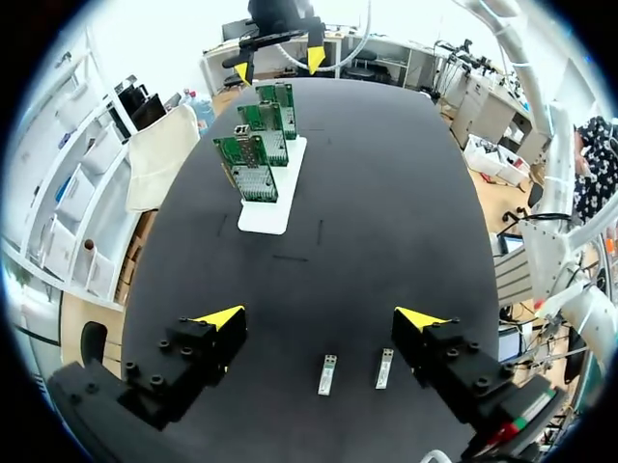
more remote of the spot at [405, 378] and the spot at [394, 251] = spot at [394, 251]
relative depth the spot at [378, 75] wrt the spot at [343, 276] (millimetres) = 1538
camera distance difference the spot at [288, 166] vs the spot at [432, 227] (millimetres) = 57
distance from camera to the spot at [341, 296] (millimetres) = 266
